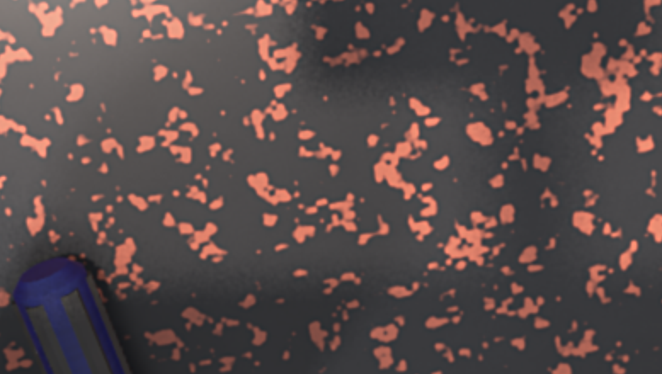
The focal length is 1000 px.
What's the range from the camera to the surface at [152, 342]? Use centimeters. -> 25.4 centimetres
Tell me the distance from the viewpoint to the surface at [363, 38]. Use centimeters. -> 23.8 centimetres
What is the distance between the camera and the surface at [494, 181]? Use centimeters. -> 25.4 centimetres
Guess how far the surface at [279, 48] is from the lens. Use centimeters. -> 23.6 centimetres
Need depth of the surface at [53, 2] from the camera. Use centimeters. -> 22.5 centimetres
